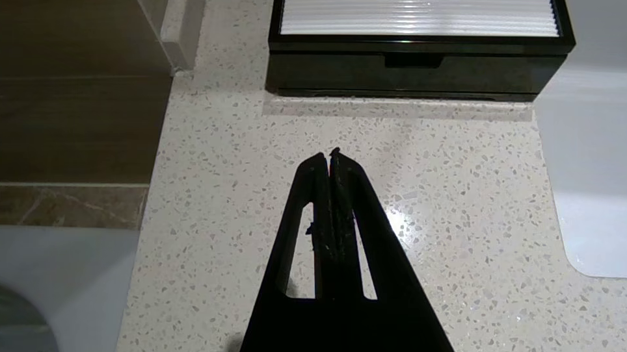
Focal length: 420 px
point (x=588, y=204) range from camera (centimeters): 46.3
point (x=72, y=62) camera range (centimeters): 37.4
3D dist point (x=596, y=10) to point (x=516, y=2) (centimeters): 20.9
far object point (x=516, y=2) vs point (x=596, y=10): point (x=596, y=10)
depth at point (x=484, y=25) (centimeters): 31.0
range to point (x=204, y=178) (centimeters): 34.1
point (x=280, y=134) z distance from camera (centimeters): 35.6
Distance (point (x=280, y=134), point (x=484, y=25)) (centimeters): 17.3
